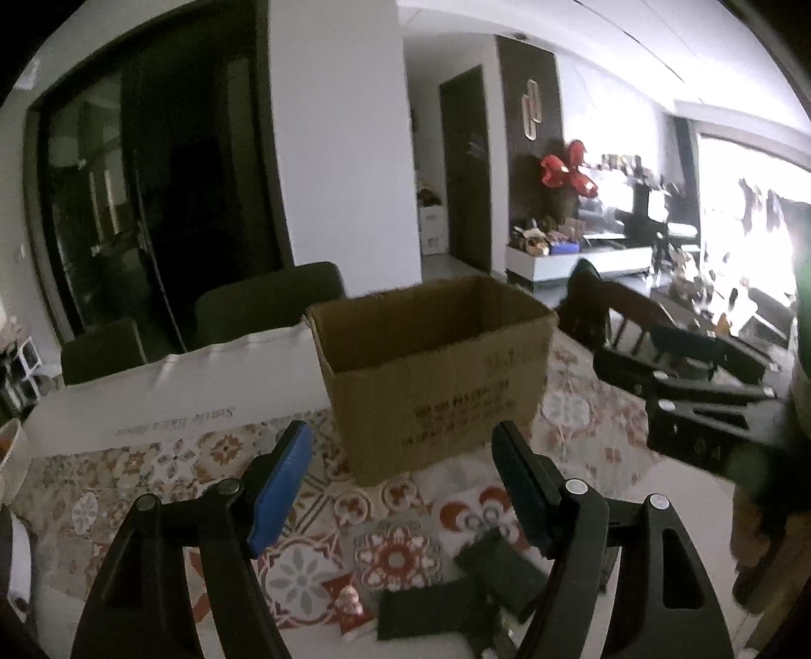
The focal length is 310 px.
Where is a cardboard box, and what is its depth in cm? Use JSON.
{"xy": [424, 367], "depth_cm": 25.0}
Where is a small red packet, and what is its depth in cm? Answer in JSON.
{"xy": [350, 605], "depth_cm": 18.2}
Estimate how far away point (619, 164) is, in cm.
228.6
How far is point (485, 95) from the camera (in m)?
1.999
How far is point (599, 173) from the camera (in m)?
2.264
